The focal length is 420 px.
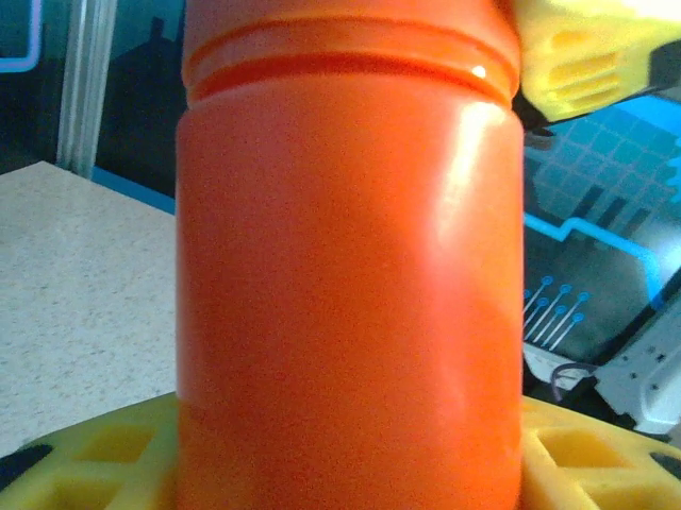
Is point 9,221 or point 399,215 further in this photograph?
point 9,221

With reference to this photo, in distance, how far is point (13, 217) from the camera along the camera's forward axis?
1.651 ft

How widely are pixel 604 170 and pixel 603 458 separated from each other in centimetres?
68.3

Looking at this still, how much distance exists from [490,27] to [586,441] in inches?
2.50

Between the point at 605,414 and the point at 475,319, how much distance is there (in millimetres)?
452

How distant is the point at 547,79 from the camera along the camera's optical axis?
0.229ft

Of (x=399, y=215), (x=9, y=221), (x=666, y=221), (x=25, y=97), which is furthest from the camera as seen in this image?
(x=666, y=221)

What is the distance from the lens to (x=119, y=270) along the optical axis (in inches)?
19.70

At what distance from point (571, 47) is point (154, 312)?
1.589 ft

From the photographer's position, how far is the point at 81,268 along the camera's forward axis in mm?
478

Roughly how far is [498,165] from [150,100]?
2.307 ft

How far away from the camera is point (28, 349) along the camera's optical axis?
0.370 m

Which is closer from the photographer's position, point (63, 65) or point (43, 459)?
point (43, 459)

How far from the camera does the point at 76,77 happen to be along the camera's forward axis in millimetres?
603

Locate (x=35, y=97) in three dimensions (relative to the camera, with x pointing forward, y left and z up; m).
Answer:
(0.568, 0.423, 0.218)

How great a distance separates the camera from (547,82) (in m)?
0.071

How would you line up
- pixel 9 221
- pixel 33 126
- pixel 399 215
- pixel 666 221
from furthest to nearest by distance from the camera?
1. pixel 666 221
2. pixel 33 126
3. pixel 9 221
4. pixel 399 215

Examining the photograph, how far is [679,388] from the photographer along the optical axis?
363 millimetres

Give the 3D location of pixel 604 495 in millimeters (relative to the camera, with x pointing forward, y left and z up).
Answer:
(54, -35, -32)

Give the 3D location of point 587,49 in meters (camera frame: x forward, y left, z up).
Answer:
(0.062, -0.037, 0.031)

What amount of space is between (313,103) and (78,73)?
0.718 m

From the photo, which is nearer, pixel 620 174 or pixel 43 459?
pixel 43 459

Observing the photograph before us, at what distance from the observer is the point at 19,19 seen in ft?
1.635
